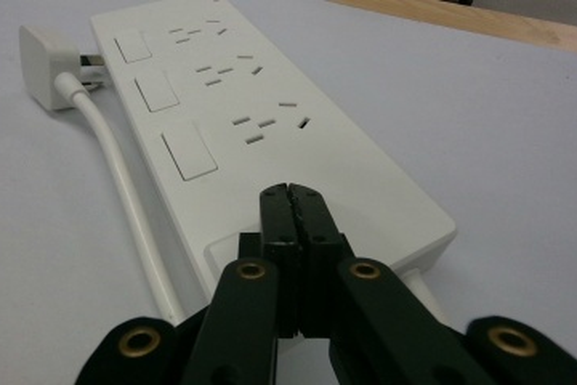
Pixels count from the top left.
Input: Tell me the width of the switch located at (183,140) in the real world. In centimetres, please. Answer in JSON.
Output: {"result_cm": 1.3}
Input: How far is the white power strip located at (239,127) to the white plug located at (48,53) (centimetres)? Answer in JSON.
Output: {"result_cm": 10.2}
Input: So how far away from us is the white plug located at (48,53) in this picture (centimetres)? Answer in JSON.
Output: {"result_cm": 16.5}
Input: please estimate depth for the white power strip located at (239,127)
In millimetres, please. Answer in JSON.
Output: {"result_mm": 146}
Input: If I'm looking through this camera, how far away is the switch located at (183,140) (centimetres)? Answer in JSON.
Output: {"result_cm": 14.1}
